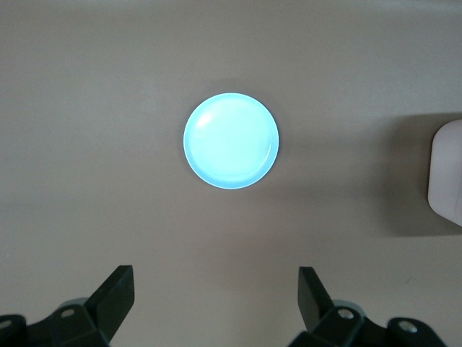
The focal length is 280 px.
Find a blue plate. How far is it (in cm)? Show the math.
Pixel: (232, 137)
Endpoints: (231, 93), (231, 189)
Size in pixels = 189 - 93 = 96 px
Real size: about 18.6 cm
Distance from the camera = focal length * real size / size in pixels = 280 * 18.6 / 96 = 54.2 cm
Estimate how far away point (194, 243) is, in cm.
60.2
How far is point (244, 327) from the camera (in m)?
0.637
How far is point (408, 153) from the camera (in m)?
0.569
